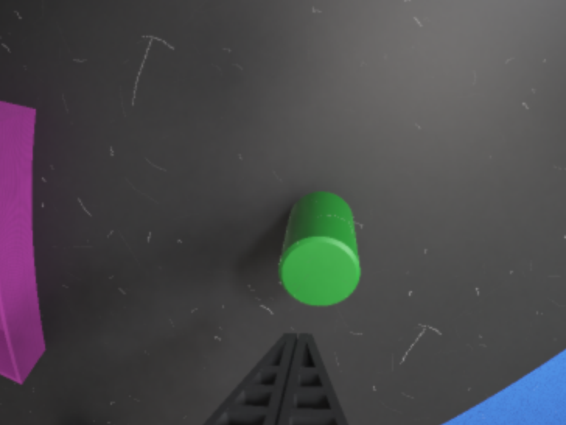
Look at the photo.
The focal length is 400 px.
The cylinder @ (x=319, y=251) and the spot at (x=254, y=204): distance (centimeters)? 6.4 cm
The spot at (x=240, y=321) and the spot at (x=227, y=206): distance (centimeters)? 7.4 cm
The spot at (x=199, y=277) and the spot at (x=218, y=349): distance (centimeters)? 5.5 cm
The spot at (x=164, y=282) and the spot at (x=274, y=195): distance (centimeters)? 8.8 cm
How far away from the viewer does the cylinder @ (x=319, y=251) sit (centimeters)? 15.2 cm
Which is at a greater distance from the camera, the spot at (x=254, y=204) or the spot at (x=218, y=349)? The spot at (x=218, y=349)
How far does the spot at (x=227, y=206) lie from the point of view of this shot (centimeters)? 20.8 cm
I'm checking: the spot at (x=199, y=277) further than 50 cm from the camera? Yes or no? No
